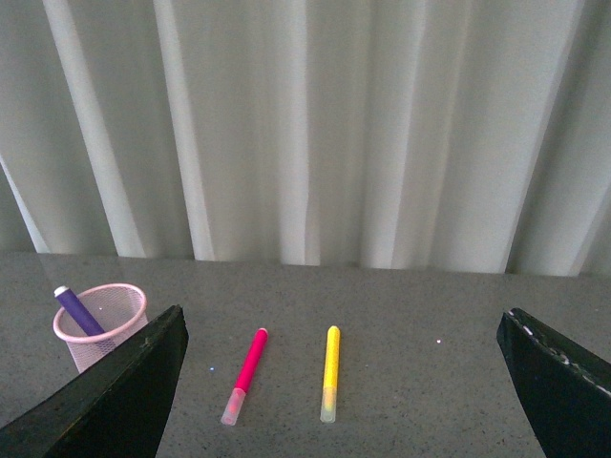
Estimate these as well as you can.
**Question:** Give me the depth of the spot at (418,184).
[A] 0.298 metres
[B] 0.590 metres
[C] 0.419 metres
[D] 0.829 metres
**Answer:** B

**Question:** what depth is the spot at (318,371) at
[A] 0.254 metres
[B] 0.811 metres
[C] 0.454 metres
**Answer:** C

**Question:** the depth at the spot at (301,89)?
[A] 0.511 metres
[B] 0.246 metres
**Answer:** A

